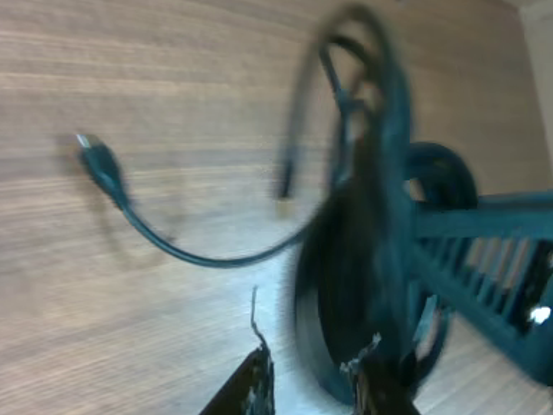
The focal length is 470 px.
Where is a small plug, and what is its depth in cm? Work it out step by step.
Position in the image: (96, 156)
Edges: (86, 135), (121, 207)
Size in the image = sqrt((121 - 86)^2 + (207 - 135)^2) = 80 px
Real size ≈ 5.2 cm
Depth = focal length * real size / size in the image = 470 * 5.2 / 80 = 30.6 cm
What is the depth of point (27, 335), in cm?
26.2
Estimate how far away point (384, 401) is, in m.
0.072
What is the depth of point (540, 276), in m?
0.158
